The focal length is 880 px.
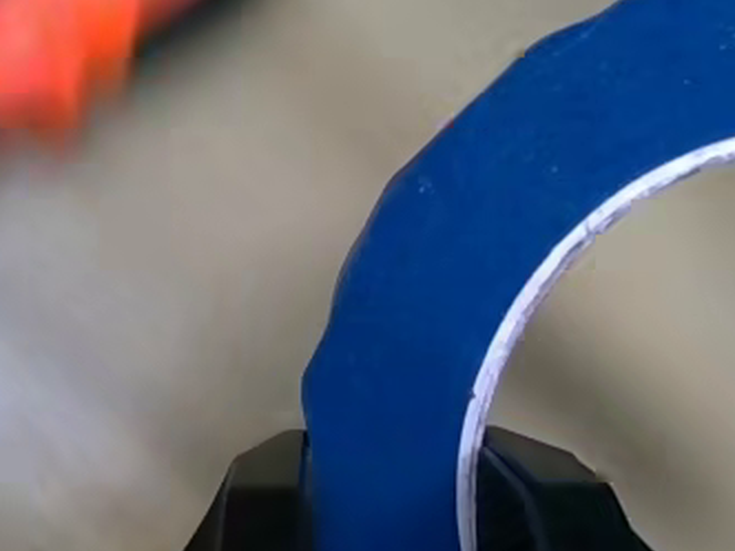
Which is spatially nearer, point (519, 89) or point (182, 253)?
point (519, 89)

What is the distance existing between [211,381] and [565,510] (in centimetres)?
8.3

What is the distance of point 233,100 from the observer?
0.157m

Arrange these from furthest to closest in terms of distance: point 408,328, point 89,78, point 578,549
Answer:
point 89,78 > point 408,328 > point 578,549

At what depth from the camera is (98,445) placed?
0.137 metres

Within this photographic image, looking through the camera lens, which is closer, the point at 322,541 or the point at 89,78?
the point at 322,541

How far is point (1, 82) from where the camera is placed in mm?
138

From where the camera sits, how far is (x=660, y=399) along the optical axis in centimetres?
18.1

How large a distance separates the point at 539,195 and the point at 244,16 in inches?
3.37

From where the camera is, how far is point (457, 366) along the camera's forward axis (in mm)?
93

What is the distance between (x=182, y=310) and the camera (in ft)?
0.482

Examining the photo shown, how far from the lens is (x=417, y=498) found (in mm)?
91

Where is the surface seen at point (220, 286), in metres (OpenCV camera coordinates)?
(-0.025, 0.002, 0.150)

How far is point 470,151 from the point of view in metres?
0.097

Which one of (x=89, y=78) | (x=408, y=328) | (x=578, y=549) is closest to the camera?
(x=578, y=549)

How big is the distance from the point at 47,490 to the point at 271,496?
7.0 cm

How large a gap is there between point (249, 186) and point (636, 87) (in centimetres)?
7.6

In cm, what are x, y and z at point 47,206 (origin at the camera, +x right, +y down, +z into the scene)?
(-5.2, -1.1, 13.9)

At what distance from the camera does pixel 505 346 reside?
0.308 ft

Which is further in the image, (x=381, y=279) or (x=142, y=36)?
(x=142, y=36)

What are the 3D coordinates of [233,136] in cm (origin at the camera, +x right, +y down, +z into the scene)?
(-2.4, -2.4, 15.6)
